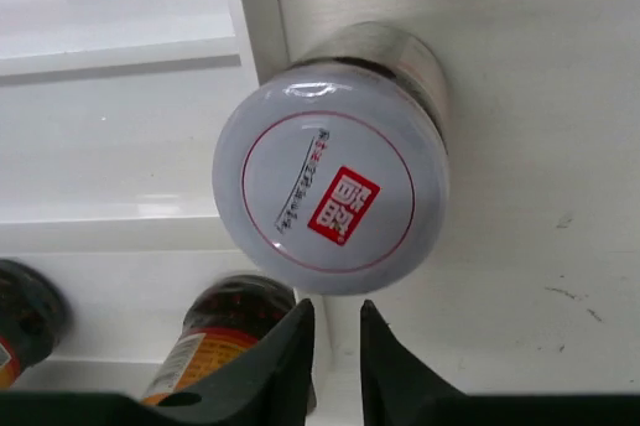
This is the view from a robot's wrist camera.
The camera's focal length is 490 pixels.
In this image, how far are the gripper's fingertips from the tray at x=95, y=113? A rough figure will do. ~6 in
